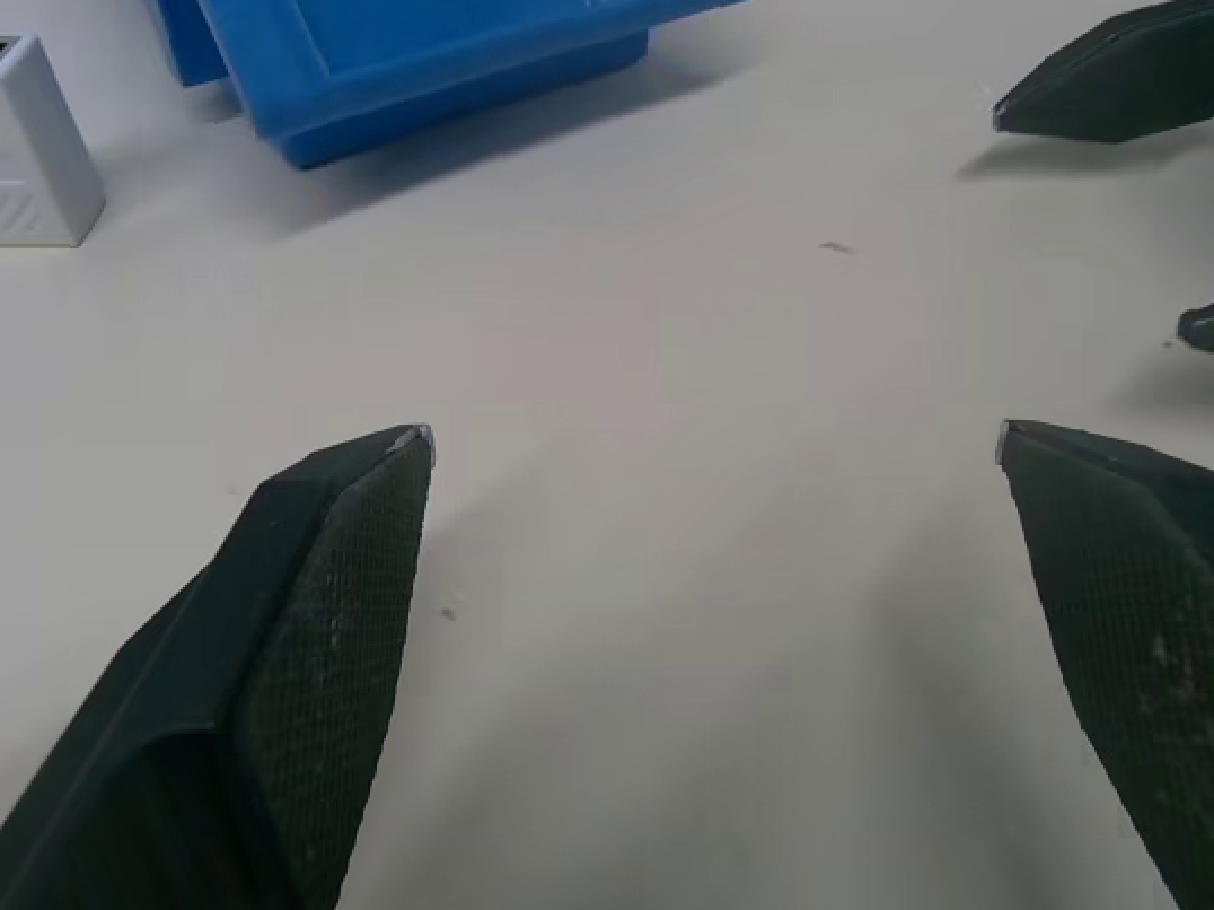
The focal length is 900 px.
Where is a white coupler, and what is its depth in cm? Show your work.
Position in the image: (10, 138)
Opposite edges: (15, 35), (15, 247)
Span in pixels = 247 - 35 = 212 px
True span ≈ 3.9 cm
Depth = focal length × true span / span in pixels = 900 × 3.9 / 212 = 16.6 cm
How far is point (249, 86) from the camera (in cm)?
14.9
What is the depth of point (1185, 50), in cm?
18.9
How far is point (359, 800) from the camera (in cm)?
7.5
